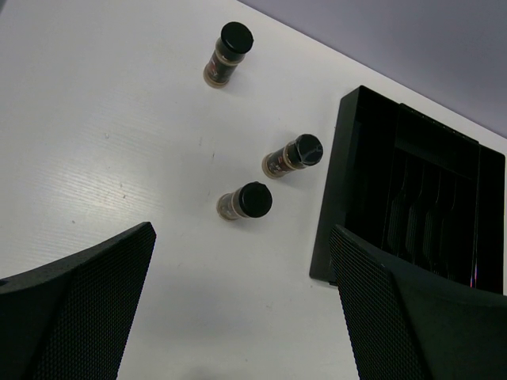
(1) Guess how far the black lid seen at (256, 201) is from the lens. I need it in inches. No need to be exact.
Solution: 14
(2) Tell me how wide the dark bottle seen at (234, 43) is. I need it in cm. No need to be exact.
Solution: 3
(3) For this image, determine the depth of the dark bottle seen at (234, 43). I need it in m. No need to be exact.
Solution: 0.36
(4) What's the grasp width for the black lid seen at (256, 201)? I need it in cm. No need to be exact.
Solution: 4
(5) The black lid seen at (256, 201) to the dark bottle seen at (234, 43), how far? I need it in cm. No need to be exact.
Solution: 19
